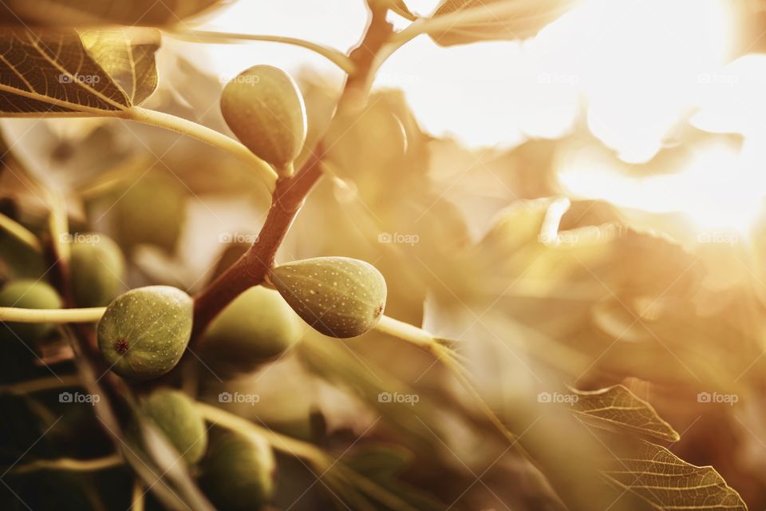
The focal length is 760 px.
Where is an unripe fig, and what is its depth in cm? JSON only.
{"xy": [333, 294], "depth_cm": 25.7}
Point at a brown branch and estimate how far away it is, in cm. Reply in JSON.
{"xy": [289, 193], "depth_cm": 26.7}
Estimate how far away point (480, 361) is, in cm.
30.8
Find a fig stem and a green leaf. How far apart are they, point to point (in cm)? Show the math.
Fig stem: at (266, 38), depth ≈ 28.1 cm
Green leaf: at (622, 412), depth ≈ 28.6 cm
Gap in the image plane ≈ 19.3 cm
Depth gap = 28.6 - 28.1 = 0.5 cm
Total distance = √(gap in the image plane² + depth gap²) = √(19.3² + 0.5²) = 19.3 cm
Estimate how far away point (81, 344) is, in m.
0.33
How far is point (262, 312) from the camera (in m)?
0.33
